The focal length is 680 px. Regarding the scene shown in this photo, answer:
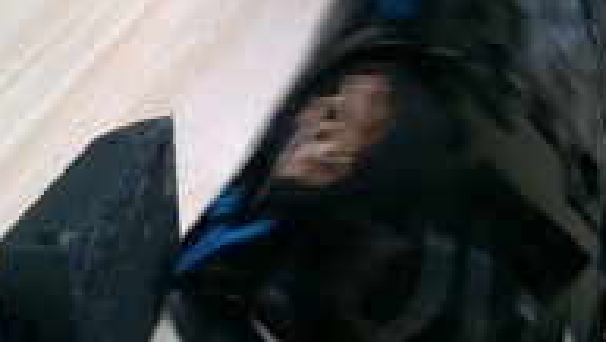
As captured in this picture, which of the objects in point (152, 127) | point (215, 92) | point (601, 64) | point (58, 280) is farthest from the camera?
point (215, 92)

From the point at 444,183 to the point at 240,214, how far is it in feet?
0.08

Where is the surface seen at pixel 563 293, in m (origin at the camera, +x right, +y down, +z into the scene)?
(0.032, 0.015, 0.083)

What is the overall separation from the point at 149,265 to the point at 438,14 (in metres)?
0.05

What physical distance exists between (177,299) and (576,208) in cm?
5.2

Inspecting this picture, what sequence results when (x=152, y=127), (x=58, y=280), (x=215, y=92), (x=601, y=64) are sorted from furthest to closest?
1. (x=215, y=92)
2. (x=601, y=64)
3. (x=152, y=127)
4. (x=58, y=280)

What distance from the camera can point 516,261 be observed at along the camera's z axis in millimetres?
79

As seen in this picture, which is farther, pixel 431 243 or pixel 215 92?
pixel 215 92

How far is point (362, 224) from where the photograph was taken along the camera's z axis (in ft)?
0.23

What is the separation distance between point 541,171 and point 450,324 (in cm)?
2.5

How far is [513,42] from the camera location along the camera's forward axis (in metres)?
0.09

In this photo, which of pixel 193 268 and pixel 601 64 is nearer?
pixel 193 268

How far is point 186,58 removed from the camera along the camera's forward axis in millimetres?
188

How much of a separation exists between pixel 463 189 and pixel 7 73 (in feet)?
0.53

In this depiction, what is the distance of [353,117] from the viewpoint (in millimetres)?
77

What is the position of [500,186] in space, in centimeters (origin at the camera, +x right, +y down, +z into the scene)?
(2.3, 0.2, 7.9)

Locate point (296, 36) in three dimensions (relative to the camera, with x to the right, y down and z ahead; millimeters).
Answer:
(-2, -37, 186)

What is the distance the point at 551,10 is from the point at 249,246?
0.06 metres

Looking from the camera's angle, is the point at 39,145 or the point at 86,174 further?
the point at 39,145

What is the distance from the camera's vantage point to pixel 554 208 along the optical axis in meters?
0.09

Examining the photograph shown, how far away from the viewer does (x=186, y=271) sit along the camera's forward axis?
3.23 inches

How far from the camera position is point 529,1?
9.6 cm

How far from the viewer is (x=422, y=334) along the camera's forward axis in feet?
0.24
